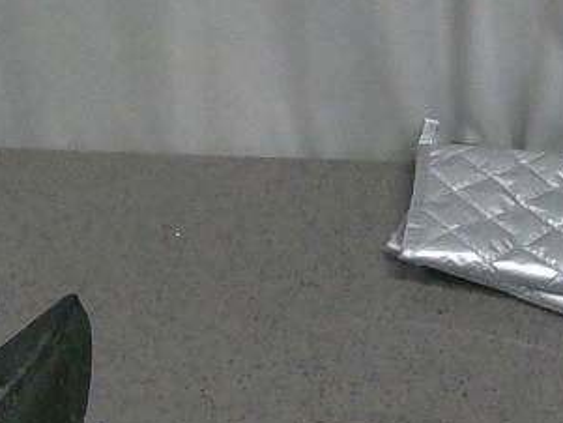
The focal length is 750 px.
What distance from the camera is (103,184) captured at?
0.613 metres

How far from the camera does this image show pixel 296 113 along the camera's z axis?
624mm

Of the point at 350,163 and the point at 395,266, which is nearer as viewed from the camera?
the point at 395,266

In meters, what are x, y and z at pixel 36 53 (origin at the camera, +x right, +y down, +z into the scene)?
(-0.198, -0.129, 0.610)

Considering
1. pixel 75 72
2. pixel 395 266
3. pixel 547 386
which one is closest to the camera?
pixel 547 386

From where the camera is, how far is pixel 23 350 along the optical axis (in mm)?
87

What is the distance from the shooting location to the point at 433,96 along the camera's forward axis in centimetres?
60.9

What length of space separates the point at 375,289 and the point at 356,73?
0.609ft

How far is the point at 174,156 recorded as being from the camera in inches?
25.46

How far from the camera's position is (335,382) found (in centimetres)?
44.8

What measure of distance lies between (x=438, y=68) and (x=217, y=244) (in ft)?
0.746

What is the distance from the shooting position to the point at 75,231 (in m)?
0.565

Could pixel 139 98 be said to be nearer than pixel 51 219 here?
No

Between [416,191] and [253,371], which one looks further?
[416,191]

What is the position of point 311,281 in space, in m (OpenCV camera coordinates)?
(0.021, 0.048, 0.518)

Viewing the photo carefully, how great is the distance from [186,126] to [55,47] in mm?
122

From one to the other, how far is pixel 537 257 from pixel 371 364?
134 mm

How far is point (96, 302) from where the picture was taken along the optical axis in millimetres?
504

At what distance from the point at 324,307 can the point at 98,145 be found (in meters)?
0.274

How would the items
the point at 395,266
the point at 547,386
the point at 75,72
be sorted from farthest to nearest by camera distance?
the point at 75,72, the point at 395,266, the point at 547,386

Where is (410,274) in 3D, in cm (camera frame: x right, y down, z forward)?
(9.1, 4.4, 52.6)

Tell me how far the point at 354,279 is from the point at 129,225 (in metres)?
0.175

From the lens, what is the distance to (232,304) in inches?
19.71
